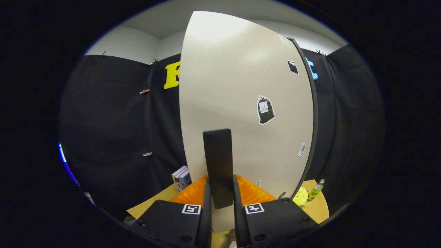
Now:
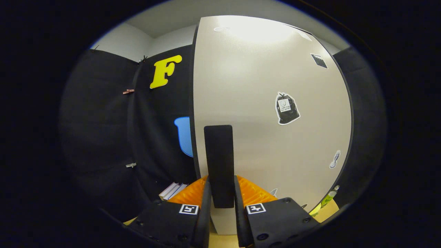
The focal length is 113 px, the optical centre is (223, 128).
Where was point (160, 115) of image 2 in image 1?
[174, 112]
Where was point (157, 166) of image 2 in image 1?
[170, 154]
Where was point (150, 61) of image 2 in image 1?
[161, 64]
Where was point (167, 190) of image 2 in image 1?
[179, 170]
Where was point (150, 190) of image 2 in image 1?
[162, 177]
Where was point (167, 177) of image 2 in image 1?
[178, 164]
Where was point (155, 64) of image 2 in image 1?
[166, 67]
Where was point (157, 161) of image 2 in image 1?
[171, 150]
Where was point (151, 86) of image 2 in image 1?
[164, 87]
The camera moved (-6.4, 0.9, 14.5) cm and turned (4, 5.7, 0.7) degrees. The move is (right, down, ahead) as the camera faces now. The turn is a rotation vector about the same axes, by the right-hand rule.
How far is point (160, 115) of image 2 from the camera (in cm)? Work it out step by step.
Same point in image 1: (174, 112)
Lens distortion: too large to triangulate
Depth ~ 65.8 cm
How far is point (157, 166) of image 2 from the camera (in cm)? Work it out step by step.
Same point in image 1: (170, 154)
Lens distortion: too large to triangulate
Depth ~ 66.2 cm
